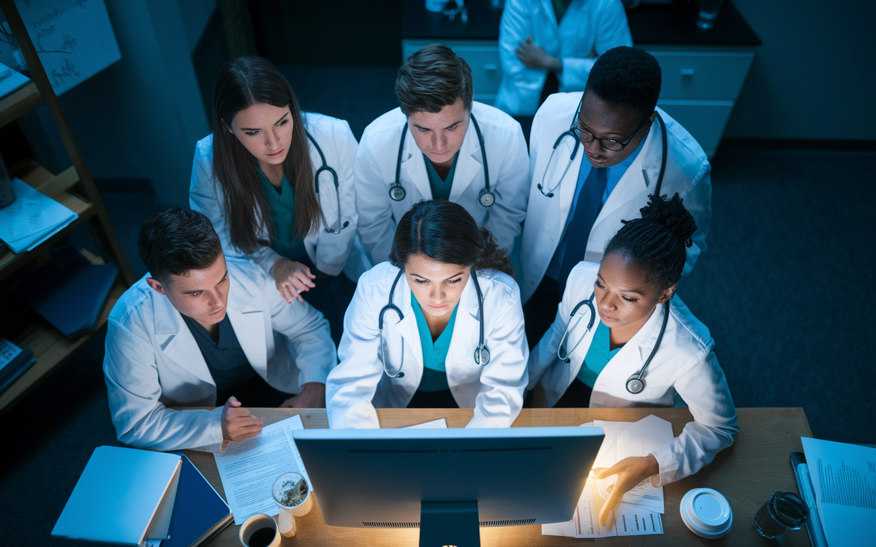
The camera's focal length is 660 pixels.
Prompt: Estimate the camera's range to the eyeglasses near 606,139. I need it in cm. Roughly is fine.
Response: 154

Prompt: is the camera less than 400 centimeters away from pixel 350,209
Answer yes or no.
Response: Yes.

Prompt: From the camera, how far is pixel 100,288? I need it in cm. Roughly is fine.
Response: 212

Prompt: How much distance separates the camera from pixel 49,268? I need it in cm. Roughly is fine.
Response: 209

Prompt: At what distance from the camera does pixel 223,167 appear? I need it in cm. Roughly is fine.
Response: 169

